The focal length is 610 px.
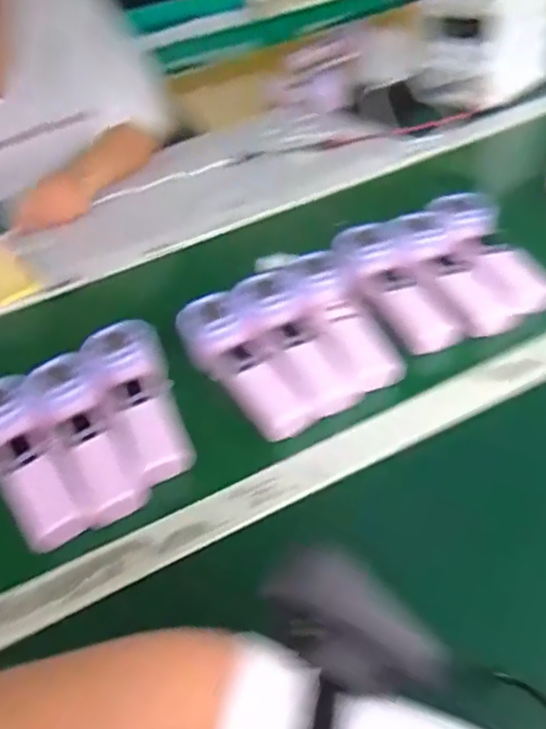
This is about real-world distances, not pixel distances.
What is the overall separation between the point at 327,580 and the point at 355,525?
0.20m

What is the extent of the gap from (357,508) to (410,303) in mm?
217

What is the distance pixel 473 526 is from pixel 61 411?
35.2cm

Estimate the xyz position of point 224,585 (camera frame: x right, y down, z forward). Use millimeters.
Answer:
(-35, 161, 433)

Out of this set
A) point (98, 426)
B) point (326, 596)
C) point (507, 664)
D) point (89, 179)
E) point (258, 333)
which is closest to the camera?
point (326, 596)

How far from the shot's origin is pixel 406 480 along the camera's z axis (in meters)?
0.46

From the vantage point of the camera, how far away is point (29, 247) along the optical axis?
841 millimetres

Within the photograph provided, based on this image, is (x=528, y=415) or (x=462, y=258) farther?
(x=462, y=258)

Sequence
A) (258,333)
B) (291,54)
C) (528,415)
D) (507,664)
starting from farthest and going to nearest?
(291,54)
(258,333)
(528,415)
(507,664)

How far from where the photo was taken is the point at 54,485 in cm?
47.5

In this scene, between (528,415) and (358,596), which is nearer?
(358,596)

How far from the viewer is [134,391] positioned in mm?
536

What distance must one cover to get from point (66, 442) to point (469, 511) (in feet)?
1.08

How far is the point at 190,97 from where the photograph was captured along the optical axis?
43.96 inches

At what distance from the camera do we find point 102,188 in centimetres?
91.7

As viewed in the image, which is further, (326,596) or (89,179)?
(89,179)

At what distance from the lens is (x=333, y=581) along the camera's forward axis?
252 millimetres

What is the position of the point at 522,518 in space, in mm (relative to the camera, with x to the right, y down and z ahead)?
(186, 115, 444)

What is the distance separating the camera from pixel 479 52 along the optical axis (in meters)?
0.93

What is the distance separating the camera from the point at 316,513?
0.45 m

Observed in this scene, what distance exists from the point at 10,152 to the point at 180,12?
890 mm

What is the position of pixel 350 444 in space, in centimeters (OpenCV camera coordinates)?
(6.3, 6.6, 49.3)

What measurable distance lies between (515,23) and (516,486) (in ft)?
2.59
